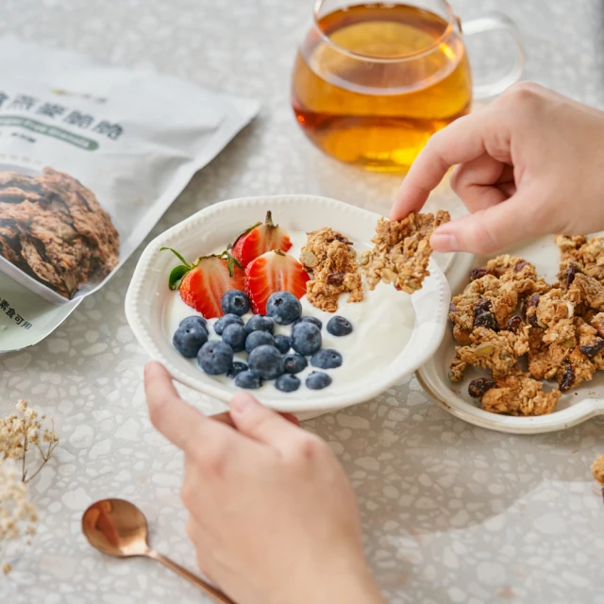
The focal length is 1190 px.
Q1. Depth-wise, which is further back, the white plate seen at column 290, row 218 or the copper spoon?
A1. white plate

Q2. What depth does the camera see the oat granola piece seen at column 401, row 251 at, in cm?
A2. 59.8

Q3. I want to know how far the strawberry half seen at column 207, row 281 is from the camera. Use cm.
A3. 60.7

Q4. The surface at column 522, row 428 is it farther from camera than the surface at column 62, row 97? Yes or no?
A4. no

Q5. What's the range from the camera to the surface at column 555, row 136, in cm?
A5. 57.7

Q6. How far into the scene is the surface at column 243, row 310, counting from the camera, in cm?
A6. 60.2

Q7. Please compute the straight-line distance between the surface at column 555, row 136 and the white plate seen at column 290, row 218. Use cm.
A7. 15.3

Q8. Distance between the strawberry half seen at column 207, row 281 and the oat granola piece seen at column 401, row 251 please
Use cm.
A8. 10.0

